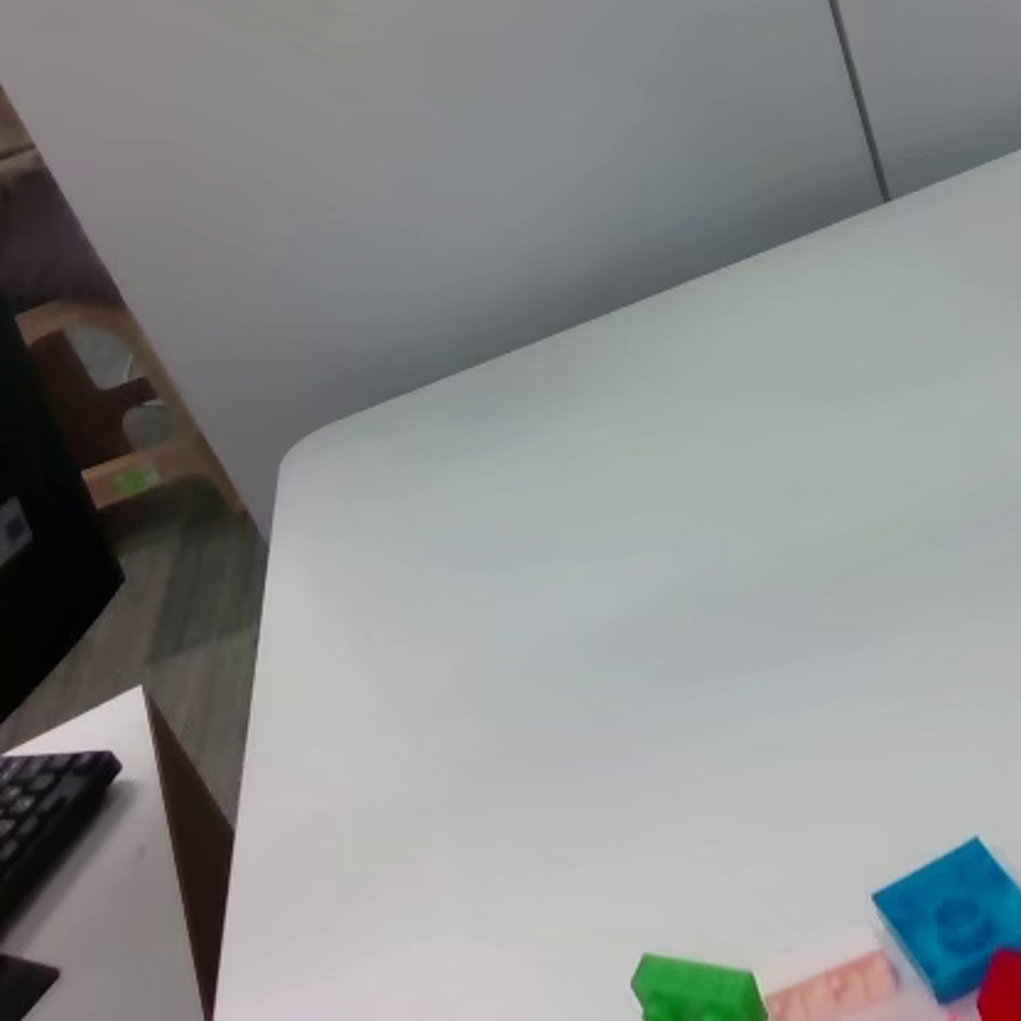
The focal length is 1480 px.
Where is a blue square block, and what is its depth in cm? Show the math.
Location: (955, 911)
Opposite edges: (905, 952), (1019, 888)
Size in the image = √((1019 - 905)² + (952 - 888)²) = 131 px
Physical size ≈ 3.2 cm
Depth = focal length · physical size / size in the image = 1480 · 3.2 / 131 = 36.2 cm
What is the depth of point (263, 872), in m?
0.484
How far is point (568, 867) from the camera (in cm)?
43.8
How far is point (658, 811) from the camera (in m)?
0.444
